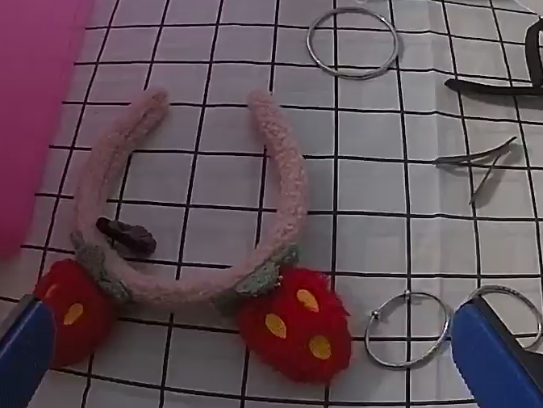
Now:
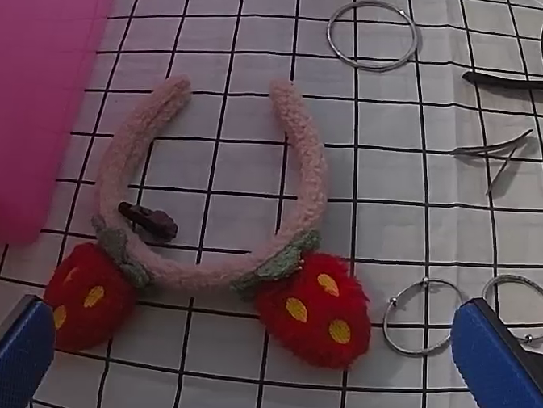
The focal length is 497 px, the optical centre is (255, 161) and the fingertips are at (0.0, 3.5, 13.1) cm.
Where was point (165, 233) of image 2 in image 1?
[144, 248]
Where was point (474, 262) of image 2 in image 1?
[457, 273]
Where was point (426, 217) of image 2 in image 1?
[408, 228]
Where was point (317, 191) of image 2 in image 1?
[297, 205]
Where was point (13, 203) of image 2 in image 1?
out of view
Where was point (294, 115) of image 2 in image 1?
[273, 126]
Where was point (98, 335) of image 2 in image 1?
[79, 352]
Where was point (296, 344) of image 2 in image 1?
[277, 360]
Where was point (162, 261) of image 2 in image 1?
[141, 277]
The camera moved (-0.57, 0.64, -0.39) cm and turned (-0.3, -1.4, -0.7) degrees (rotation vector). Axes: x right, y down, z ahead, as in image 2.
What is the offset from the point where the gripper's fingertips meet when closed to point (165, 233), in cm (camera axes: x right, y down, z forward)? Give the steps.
In image 1: (144, 248)
Lens distortion: too large to triangulate
Estimated depth ≈ 29.9 cm
Right of the camera = (x - centre x) * depth / focal length = (165 - 255) * 29.9 / 497 = -5.4 cm
Down from the camera = (y - centre y) * depth / focal length = (233 - 161) * 29.9 / 497 = 4.3 cm
Offset = (right, down, depth) - fingertips = (-5.4, 4.3, 29.9) - (0.0, 3.5, 13.1) = (-5.4, 0.8, 16.8) cm
Would closing now pinch that exact spot? no
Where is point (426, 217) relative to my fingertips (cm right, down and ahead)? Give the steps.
In image 1: (408, 228)
Lens distortion: small
Without the rotation = (408, 228) rotated by (0.3, 1.4, 0.7) degrees = (420, 228)
Shift in y = 228 - 217 = 11 px
Pixels from centre = 228 - 161 = 67 px
Depth = (focal length * move down - pixels from centre * move ahead) / shift = (497 * 0.64 - 67 * (-0.39)) / 11 = (318.08 - (-26.13)) / 11 = 344.21 / 11 = 31.3 cm
Right of the camera ≈ 11.3 cm
Down from the camera ≈ 3.7 cm
Offset = (right, down, depth) - fingertips = (11.3, 3.7, 31.3) - (0.0, 3.5, 13.1) = (11.3, 0.2, 18.2) cm
Would closing now pinch that exact spot? no
